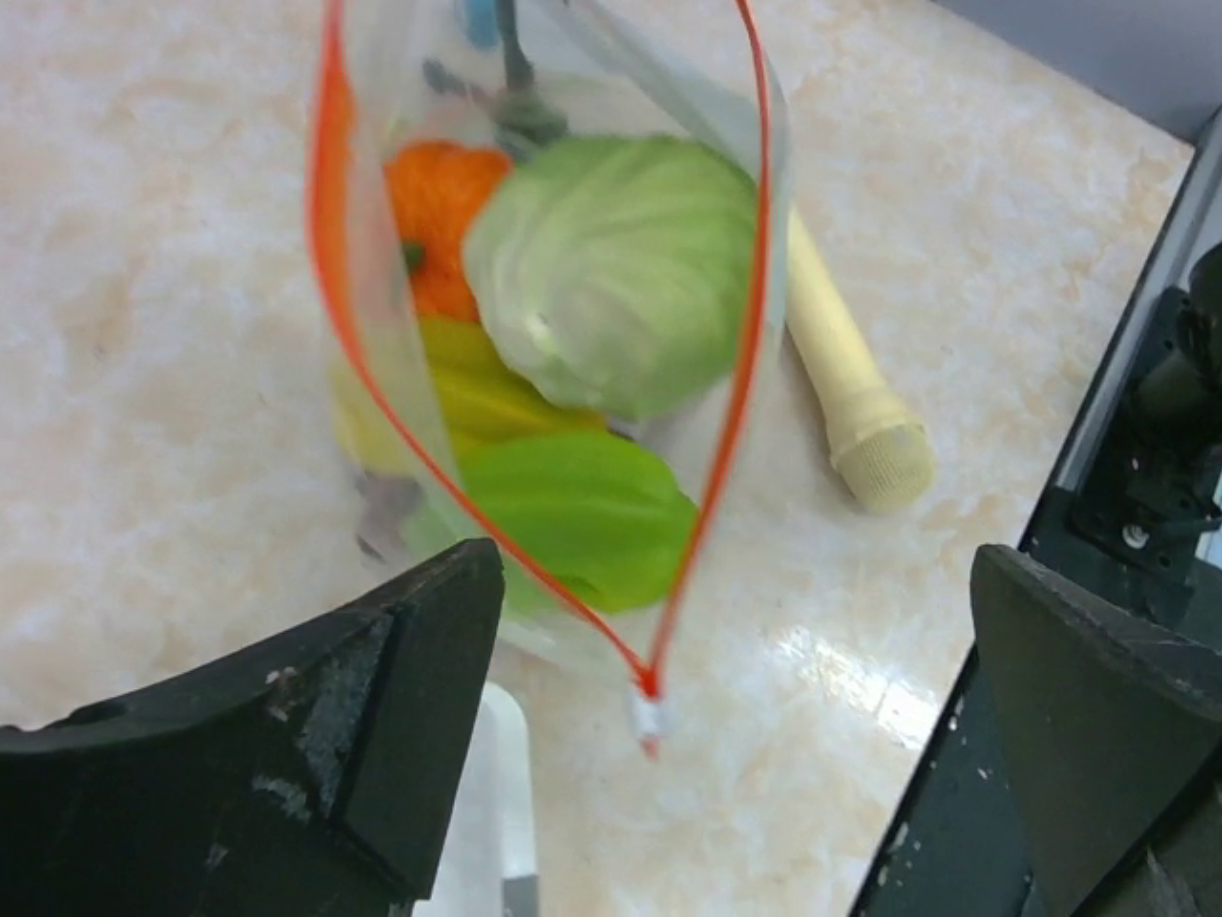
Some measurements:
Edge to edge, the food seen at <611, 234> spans 8.8 cm.
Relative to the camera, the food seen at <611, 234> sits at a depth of 22.8 cm.
